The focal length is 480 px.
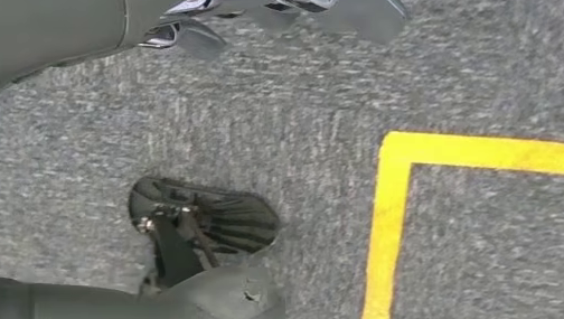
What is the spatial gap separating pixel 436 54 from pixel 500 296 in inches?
9.35

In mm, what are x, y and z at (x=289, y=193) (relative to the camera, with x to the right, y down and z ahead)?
(6, 30, 440)

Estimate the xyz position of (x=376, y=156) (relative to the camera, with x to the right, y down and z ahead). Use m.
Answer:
(0.082, -0.003, 0.419)

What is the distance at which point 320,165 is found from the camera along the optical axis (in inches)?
16.82

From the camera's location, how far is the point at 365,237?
44.9 centimetres

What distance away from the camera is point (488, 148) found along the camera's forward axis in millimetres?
407

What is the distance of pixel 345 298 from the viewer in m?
0.47

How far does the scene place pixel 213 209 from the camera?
0.43 metres

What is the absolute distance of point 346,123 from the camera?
1.351 ft

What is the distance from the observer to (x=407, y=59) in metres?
0.39

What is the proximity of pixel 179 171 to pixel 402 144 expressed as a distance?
20.0 centimetres

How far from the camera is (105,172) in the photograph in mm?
451

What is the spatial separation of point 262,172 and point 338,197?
2.83 inches

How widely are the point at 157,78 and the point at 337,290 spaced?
0.854 feet

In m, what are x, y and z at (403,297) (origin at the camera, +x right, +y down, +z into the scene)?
(0.116, 0.131, 0.468)

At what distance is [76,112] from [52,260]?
0.16 m

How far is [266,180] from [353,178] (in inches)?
3.03

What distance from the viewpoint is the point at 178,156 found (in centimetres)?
43.7
